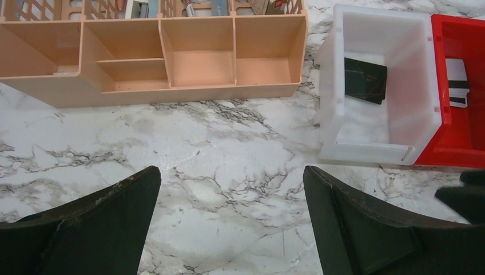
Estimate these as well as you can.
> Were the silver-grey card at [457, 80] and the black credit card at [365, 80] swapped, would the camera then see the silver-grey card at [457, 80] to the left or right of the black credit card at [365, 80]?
left
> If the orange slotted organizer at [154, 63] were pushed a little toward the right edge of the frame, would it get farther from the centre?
no
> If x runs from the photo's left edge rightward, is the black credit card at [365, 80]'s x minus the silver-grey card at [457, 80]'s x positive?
no
